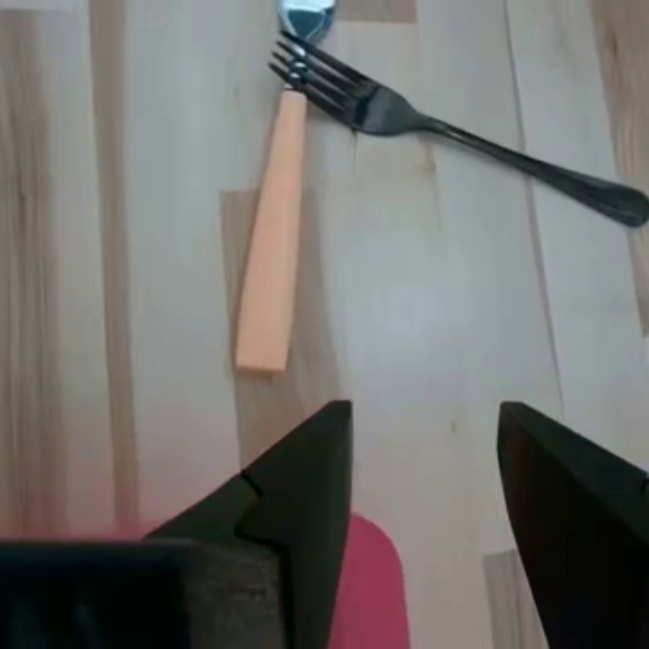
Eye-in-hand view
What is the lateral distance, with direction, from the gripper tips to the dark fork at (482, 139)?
3.6 cm to the right
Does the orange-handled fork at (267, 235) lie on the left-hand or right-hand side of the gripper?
left
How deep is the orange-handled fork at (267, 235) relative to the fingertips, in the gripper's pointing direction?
12.1 cm
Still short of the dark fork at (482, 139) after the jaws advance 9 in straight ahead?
no
